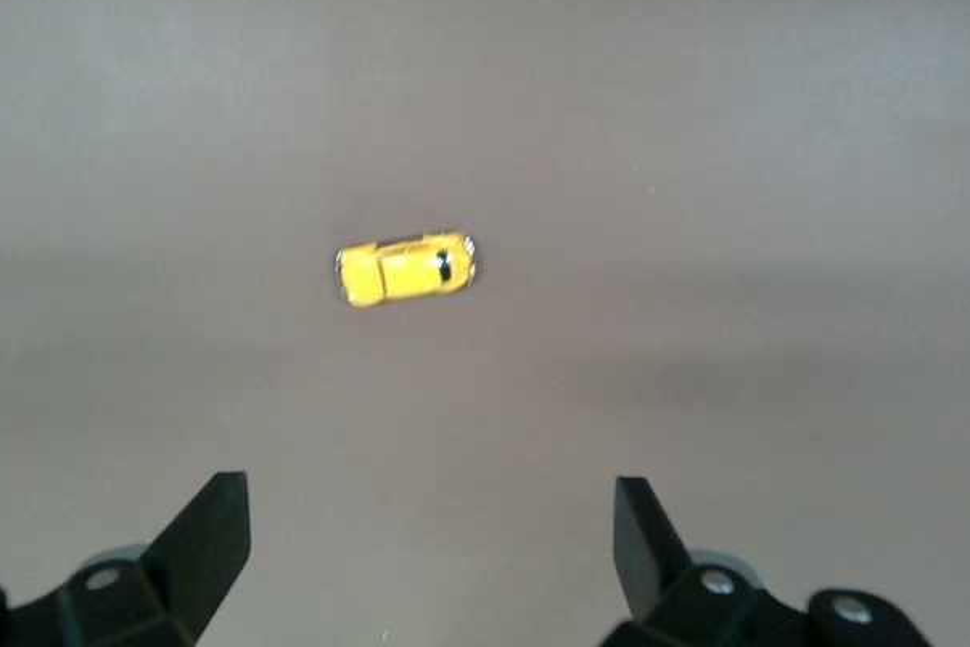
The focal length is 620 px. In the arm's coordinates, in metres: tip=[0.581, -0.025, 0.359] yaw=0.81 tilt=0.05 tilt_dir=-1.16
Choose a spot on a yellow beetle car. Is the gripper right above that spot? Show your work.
Yellow beetle car: pixel (427, 264)
Spot straight below the gripper: (469, 267)
Offset right in the image ≈ -0.032 m
Offset up in the image ≈ 0.005 m
Image right, in the arm's axes = (cos(yaw), sin(yaw)) = (cos(0.81), sin(0.81)) = (0.689, 0.724)
Image up, in the arm's axes = (-sin(yaw), cos(yaw)) = (-0.724, 0.689)
Move = offset right * image right + offset up * image up = -0.032 * (0.689, 0.724) + 0.005 * (-0.724, 0.689) = (-0.026, -0.020) m
Target = tip + move = (0.581, -0.025) + (-0.026, -0.020) = (0.555, -0.045) m
Length of the move = sqrt((-0.026)^2 + (-0.020)^2) = 0.033 m
Lined up (within 0.02 m)? 0.033 >= 0.02, so no
